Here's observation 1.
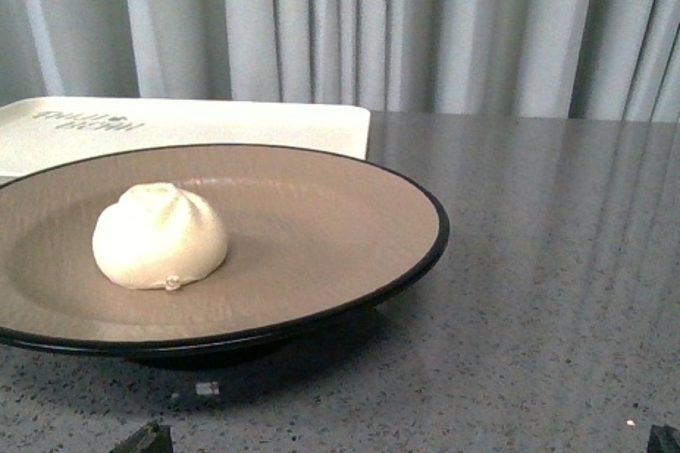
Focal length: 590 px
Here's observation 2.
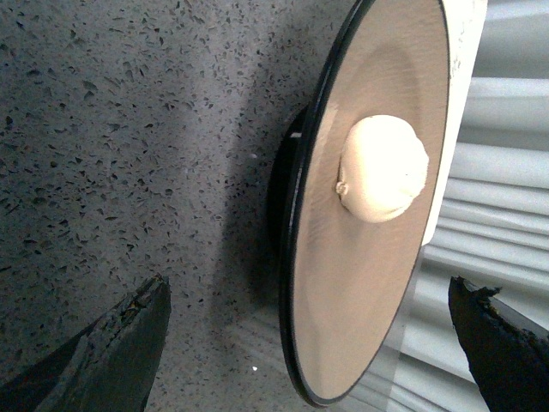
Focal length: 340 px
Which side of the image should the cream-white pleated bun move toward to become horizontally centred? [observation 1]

right

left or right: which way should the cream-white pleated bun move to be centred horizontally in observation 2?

left

